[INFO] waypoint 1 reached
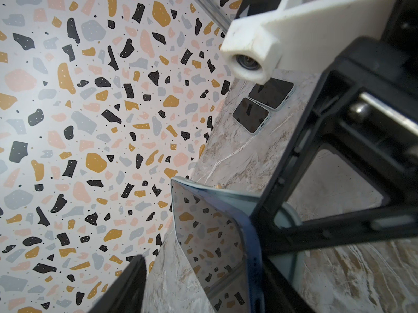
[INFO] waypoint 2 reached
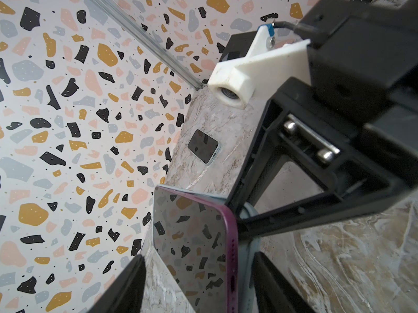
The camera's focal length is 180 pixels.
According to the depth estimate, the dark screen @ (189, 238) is 12.0cm from the camera.
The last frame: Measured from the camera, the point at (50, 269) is 46.5cm away.
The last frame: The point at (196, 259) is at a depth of 11.2cm.
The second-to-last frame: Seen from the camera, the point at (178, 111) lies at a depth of 66.5cm.
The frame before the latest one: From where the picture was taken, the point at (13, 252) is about 47.0cm away.
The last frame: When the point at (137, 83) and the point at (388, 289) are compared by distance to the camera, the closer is the point at (388, 289).
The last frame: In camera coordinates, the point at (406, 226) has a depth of 21.5cm.
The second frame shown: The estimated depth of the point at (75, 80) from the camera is 51.8cm.
